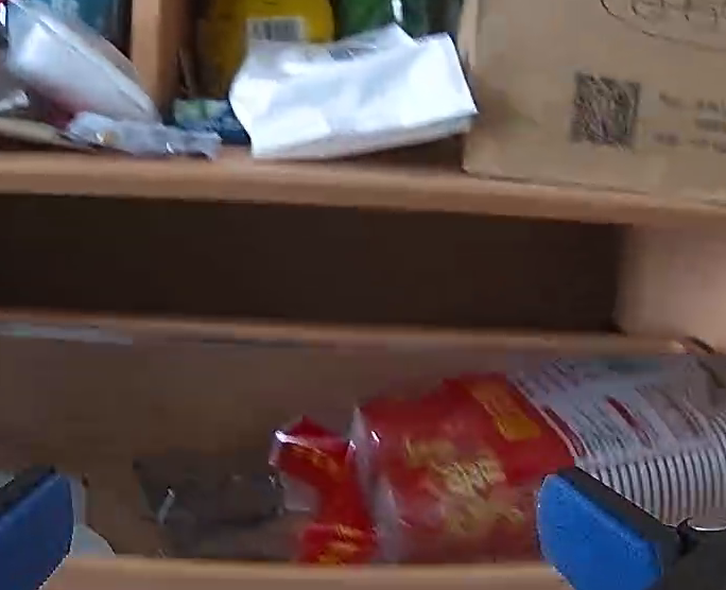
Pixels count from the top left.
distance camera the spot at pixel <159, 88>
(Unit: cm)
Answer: 43.7 centimetres
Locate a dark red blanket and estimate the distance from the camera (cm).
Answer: I don't see the dark red blanket anywhere in the frame.
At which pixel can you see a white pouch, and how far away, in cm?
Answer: <355, 92>, 34.5 centimetres
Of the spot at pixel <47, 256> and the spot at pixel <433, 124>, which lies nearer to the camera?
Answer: the spot at pixel <433, 124>
